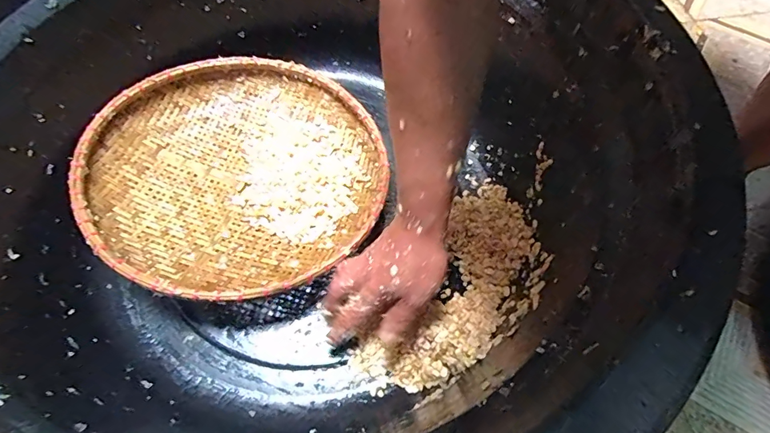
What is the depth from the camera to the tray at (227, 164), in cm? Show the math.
Opposite edges: (68, 179), (389, 179)
Physical span across the line of sight ≈ 40.6 cm
Span in pixels = 389 − 68 = 321 px
Focal length ≈ 410 px
Depth = focal length × physical span / span in pixels = 410 × 40.6 / 321 = 51.9 cm
